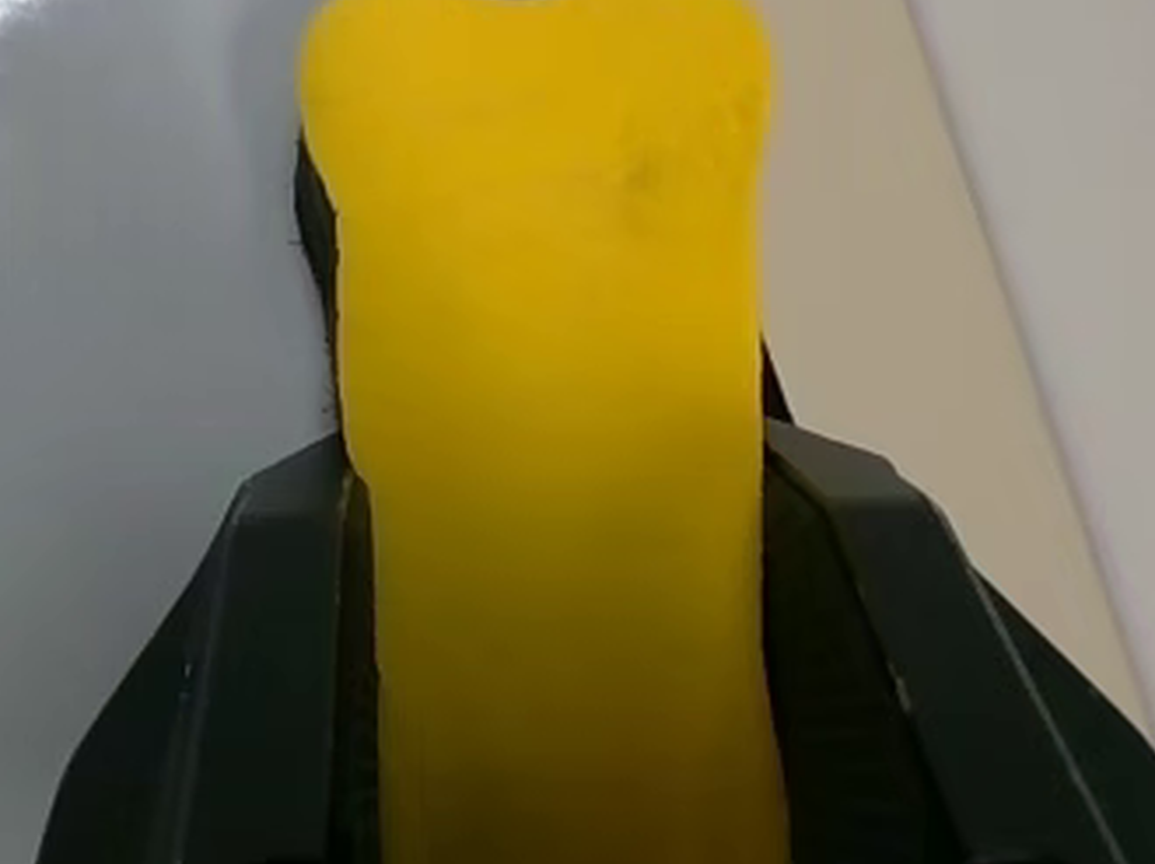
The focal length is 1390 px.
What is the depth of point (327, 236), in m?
0.098
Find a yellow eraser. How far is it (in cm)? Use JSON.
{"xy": [540, 166], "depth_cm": 9.3}
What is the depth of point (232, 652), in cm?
7.1
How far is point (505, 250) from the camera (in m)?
0.092
